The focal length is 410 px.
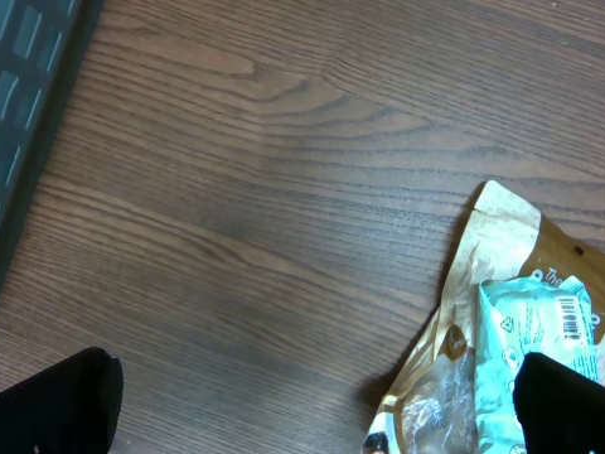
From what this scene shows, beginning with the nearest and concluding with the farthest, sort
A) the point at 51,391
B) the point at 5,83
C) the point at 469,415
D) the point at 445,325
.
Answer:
the point at 51,391 < the point at 5,83 < the point at 469,415 < the point at 445,325

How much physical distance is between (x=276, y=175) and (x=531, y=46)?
20.2 cm

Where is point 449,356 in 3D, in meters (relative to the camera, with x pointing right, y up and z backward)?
(0.094, -0.083, -0.258)

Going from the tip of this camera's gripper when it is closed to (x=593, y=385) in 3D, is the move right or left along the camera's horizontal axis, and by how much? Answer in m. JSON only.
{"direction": "right", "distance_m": 0.053}

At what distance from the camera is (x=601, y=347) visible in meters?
0.257

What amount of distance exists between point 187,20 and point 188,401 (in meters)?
0.271

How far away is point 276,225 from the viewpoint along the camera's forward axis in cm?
28.9

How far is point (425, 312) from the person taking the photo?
28.5cm

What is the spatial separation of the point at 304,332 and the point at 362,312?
0.043m

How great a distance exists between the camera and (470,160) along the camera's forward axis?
0.285m

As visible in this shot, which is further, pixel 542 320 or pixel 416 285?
pixel 416 285

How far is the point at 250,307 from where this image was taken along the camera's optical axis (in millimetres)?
289

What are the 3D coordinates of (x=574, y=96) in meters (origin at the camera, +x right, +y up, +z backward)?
(0.192, 0.092, -0.283)

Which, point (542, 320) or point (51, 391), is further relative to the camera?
point (542, 320)

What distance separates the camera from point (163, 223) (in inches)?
11.48

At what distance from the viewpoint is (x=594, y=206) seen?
11.07 inches

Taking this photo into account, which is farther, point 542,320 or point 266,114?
point 266,114

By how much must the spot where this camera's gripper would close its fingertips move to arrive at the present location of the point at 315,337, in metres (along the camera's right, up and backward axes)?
(0.009, -0.043, -0.192)

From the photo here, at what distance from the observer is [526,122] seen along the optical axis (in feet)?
0.930

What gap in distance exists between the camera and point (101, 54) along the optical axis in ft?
0.964

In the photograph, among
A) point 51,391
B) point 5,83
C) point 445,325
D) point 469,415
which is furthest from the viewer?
point 445,325

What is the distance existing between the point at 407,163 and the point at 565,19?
0.152m

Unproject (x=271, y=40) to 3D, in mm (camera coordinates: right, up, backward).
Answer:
(-22, 132, -290)

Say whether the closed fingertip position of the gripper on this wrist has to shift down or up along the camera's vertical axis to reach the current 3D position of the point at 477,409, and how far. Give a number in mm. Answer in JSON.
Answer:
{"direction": "down", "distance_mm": 75}

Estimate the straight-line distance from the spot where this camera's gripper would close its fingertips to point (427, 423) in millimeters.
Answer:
188

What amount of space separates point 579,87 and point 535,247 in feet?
0.404

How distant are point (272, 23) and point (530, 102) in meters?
0.190
